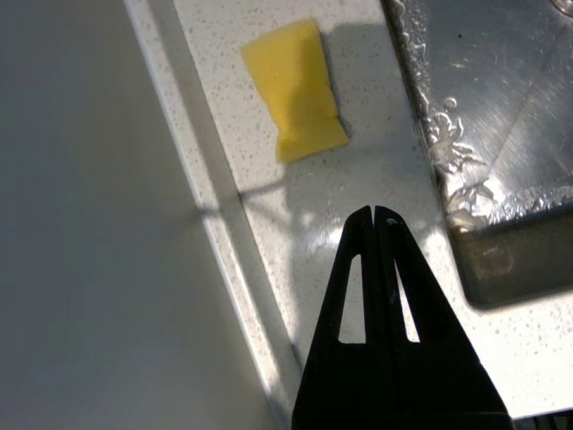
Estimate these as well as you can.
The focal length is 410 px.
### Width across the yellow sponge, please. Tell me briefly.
To fit around the yellow sponge, the fingers should spread 2.0 inches.

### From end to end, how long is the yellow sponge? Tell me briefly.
Measured along its longest side, the yellow sponge is about 3.8 inches.

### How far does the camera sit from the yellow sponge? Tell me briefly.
The z-distance from the camera to the yellow sponge is 12.0 inches.

